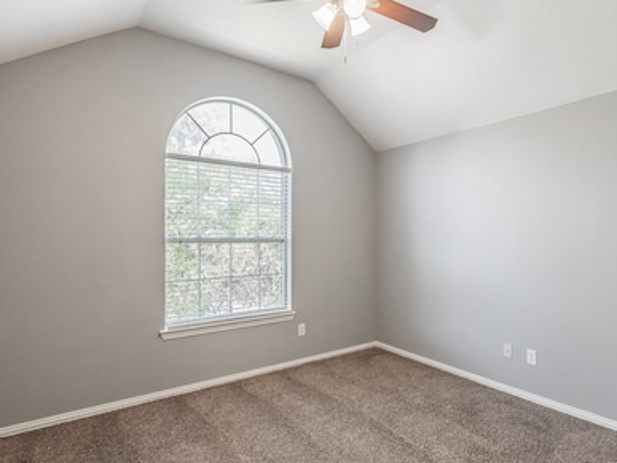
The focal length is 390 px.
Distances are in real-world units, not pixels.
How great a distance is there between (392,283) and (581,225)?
1965 mm

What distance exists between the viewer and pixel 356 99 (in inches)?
156

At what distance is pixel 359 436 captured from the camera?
2514 millimetres

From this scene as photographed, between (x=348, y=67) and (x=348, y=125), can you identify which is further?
(x=348, y=125)

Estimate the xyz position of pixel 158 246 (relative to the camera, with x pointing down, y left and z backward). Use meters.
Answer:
(0.13, 1.17, -3.21)

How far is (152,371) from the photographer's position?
3165 mm

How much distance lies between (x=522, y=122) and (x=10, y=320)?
3.98 m

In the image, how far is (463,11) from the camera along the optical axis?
103 inches

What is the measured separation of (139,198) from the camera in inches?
124

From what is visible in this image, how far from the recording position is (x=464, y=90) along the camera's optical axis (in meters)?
3.20

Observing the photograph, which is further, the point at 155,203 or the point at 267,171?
the point at 267,171

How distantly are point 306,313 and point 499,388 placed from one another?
1.86m

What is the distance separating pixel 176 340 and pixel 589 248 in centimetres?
322

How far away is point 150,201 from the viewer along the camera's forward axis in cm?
318

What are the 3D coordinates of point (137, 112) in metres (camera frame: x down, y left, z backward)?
(-0.91, 1.29, -3.14)

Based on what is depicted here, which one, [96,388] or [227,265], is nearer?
[96,388]

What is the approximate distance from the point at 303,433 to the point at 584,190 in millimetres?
2598

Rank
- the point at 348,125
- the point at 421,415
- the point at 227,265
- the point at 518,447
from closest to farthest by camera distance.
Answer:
1. the point at 518,447
2. the point at 421,415
3. the point at 227,265
4. the point at 348,125

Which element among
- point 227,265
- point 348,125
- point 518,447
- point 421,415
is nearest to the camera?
point 518,447

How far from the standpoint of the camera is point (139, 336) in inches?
123

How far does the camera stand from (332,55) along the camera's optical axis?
3461mm

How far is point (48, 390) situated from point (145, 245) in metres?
1.16

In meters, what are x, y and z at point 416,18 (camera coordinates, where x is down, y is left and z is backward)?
(-1.15, -0.60, -2.13)
